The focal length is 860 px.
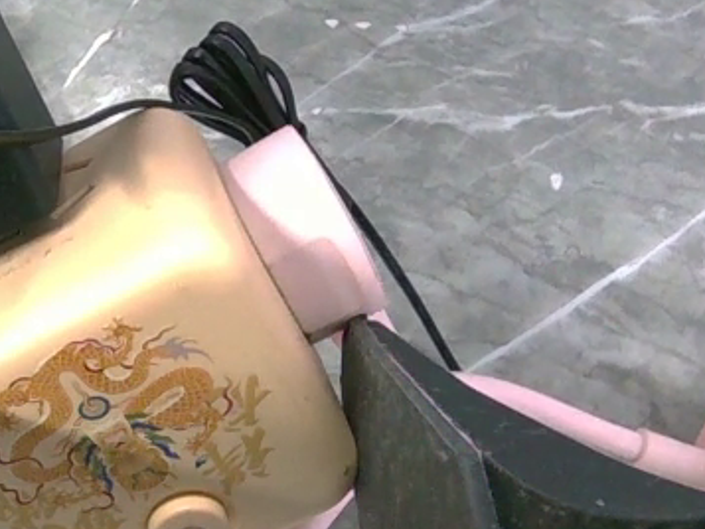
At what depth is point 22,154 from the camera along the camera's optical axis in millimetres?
116

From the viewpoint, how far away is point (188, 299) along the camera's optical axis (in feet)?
0.36

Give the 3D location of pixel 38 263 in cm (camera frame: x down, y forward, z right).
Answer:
(0.0, 11.8, -4.5)

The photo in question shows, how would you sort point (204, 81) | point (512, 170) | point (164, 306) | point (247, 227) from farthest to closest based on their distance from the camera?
point (512, 170)
point (204, 81)
point (247, 227)
point (164, 306)

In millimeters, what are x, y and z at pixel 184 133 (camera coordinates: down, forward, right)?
(-22, 138, -28)

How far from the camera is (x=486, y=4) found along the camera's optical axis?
0.31 m

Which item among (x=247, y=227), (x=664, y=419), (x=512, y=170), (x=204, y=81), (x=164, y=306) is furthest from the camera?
(x=512, y=170)

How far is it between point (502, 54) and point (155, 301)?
218 millimetres

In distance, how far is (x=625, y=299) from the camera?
273 millimetres

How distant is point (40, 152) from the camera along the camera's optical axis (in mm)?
121

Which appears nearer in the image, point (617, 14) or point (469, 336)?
point (469, 336)

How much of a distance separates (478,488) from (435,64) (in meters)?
0.23

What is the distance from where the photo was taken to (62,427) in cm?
11.3

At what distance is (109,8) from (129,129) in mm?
191

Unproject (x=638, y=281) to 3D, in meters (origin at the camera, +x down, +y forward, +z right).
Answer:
(0.004, 0.275, 0.082)

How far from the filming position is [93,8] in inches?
12.14

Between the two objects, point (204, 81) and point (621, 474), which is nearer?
point (621, 474)

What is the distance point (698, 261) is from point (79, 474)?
0.699 feet

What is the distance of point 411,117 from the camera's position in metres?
0.29

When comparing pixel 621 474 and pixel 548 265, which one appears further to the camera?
pixel 548 265

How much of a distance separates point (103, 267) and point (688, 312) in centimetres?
20.6

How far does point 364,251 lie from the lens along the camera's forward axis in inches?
5.49

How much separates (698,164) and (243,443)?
211 mm
